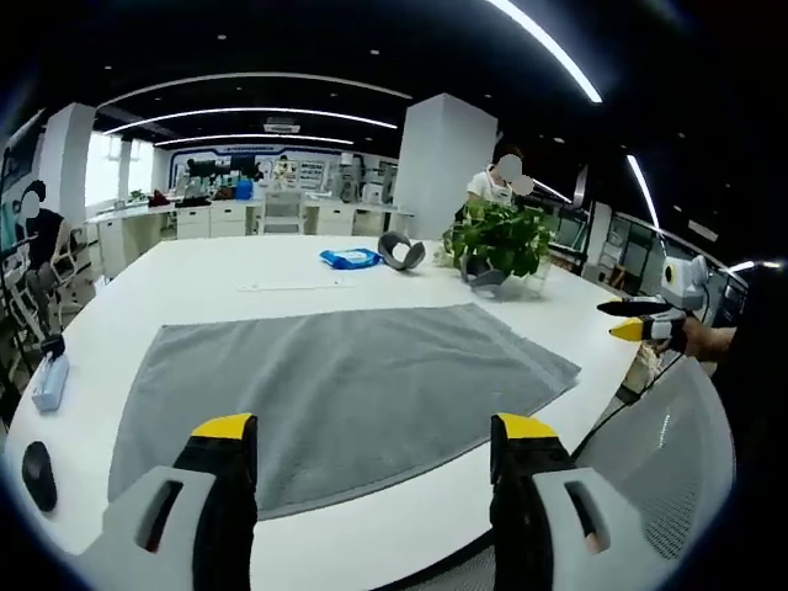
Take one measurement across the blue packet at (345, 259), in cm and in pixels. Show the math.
True span ≈ 18.6 cm
Edges: (323, 259), (381, 259)
Span in the image = 381 - 323 = 58 px
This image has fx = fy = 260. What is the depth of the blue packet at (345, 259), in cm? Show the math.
Depth = focal length · true span / span in the image = 260 · 18.6 / 58 = 83.4 cm
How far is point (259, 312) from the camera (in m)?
0.46
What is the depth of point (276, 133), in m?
4.89
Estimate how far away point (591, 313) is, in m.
0.75
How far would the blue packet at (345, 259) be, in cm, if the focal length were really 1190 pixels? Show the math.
Depth = focal length · true span / span in the image = 1190 · 18.6 / 58 = 381.6 cm
